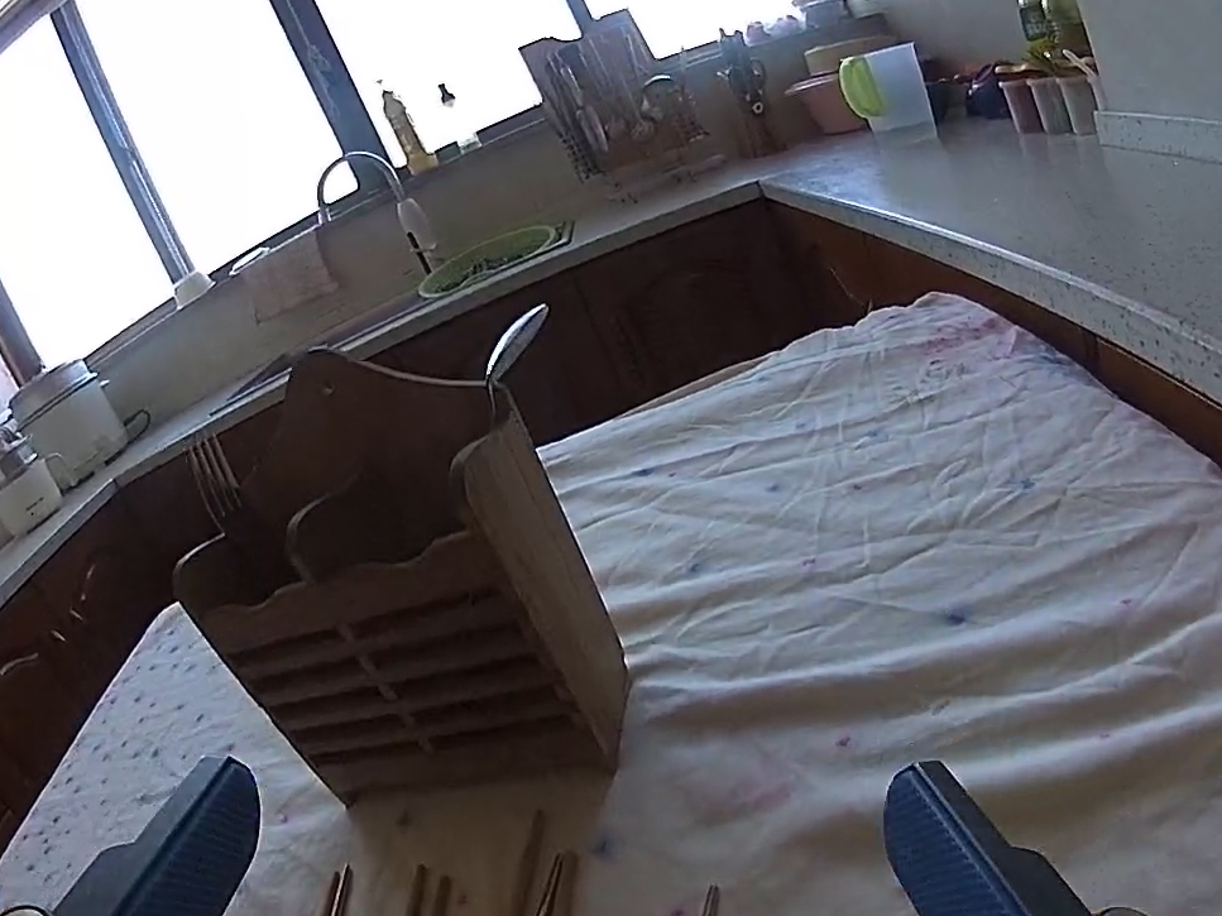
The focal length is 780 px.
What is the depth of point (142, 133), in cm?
178.1
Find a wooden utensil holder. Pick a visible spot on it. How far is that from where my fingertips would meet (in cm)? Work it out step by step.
Where the fingertips would meet: at (572, 755), depth ~ 12.9 cm
Wooden utensil holder: at (455, 663), depth ~ 28.1 cm
Forward = object depth - fingertip depth = 28.1 - 12.9 = 15.2 cm
Right of the fingertips ~ -4.1 cm
Down from the fingertips ~ 0.9 cm
Total distance = sqrt(forward**2 + right**2 + down**2) = sqrt(15.2**2 + (-4.1)**2 + 0.9**2) = 15.8 cm
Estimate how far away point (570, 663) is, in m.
0.28
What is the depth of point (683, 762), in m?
0.29
